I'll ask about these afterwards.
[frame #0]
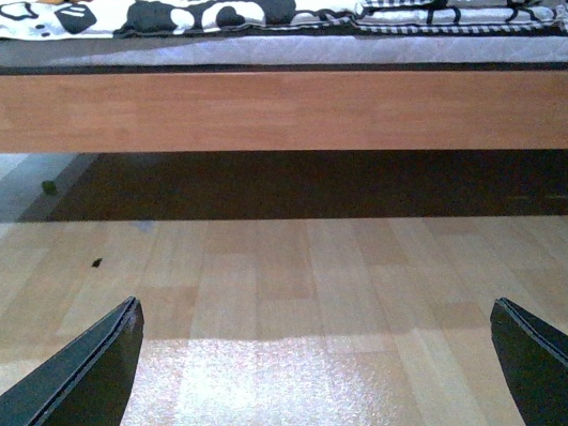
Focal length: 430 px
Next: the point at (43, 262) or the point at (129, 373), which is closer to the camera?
the point at (129, 373)

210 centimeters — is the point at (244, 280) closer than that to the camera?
yes

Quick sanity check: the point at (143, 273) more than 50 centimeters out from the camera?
yes

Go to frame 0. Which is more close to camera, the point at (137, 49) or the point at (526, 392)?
the point at (526, 392)

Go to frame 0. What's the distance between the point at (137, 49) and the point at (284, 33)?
29.6 centimeters

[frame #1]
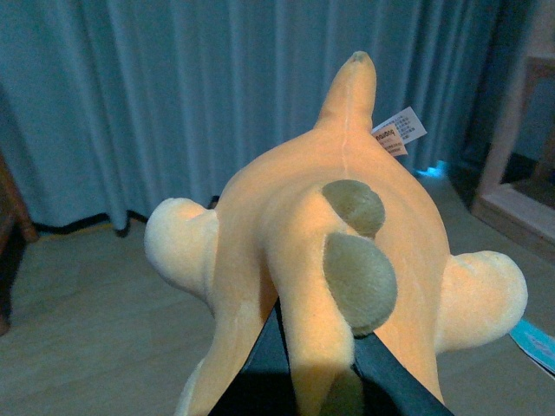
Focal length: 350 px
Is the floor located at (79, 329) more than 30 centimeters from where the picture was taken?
yes

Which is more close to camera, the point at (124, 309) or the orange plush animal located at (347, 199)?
the orange plush animal located at (347, 199)

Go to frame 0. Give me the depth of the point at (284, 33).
86.6 centimeters

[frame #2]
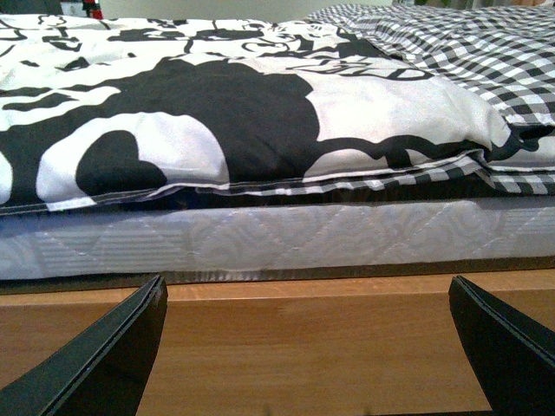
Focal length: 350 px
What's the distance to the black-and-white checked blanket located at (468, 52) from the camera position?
39.2 centimeters

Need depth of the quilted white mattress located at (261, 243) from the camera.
24.9 centimeters

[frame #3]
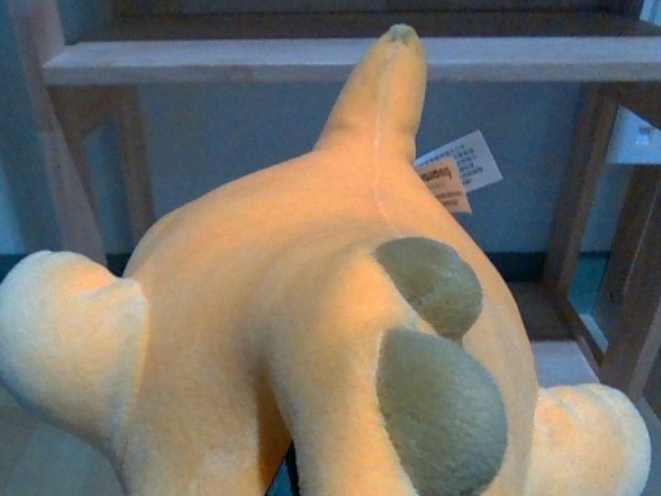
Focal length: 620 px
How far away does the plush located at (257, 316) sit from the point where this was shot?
10.8 centimeters

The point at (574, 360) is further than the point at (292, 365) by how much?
87.4 centimeters

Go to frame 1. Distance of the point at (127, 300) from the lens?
83.9 centimeters

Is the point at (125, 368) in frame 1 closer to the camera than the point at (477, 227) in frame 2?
no

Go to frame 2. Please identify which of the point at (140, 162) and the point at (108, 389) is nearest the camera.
the point at (108, 389)

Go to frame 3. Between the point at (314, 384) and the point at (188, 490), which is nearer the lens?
the point at (314, 384)

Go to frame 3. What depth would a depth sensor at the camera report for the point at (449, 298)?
8.2 centimeters

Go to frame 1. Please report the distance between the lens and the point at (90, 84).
86.4 centimeters

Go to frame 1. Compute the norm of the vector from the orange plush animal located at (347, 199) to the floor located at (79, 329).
87.1 centimeters

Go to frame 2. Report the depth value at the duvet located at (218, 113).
23.1 centimeters

